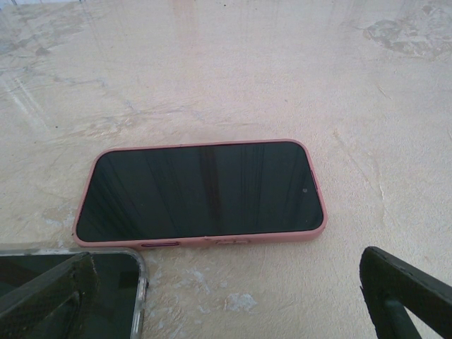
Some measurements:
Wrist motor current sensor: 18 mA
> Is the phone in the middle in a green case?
No, its case is pink.
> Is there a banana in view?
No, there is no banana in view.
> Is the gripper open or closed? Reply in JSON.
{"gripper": "open"}
> real length of the pink case at (201,191)?
14.9 cm
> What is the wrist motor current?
The wrist motor current is 18 mA.
